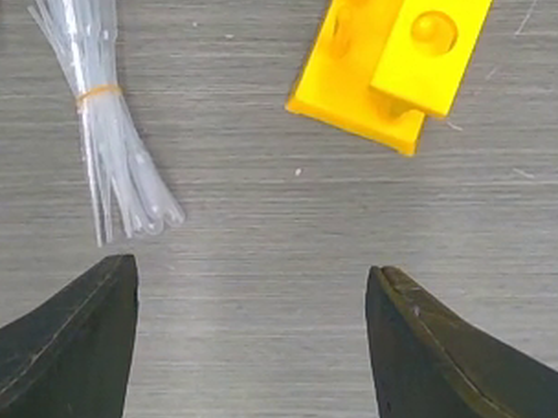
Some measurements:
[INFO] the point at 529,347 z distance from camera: 16 inches
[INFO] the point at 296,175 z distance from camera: 16 inches
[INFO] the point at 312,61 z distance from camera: 16 inches
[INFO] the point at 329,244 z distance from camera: 16 inches
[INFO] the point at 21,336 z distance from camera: 4 inches
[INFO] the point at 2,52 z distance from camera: 17 inches
